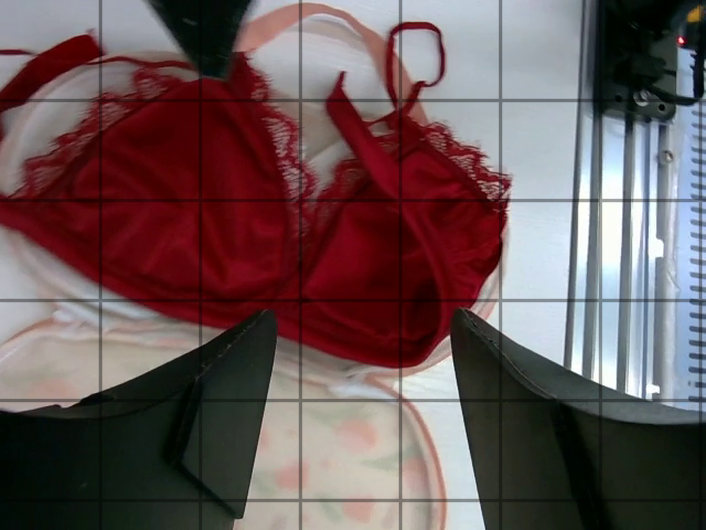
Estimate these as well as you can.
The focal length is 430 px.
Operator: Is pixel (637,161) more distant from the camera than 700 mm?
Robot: no
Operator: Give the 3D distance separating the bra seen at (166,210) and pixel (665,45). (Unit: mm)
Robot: Best guess: 414 mm.
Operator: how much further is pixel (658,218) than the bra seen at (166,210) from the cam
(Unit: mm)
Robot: Looks like 95 mm.
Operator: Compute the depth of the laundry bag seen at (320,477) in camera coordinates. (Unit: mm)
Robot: About 283 mm.
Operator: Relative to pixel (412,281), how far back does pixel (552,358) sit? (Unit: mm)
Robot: Close to 61 mm.
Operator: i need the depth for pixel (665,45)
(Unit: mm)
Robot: Approximately 357 mm.
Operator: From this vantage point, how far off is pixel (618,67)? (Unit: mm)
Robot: Its depth is about 352 mm.
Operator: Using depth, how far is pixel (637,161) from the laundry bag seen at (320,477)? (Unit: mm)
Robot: They're about 348 mm apart.
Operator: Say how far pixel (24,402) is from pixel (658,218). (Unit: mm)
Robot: Roughly 468 mm.
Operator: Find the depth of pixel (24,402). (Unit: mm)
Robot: About 251 mm from the camera.
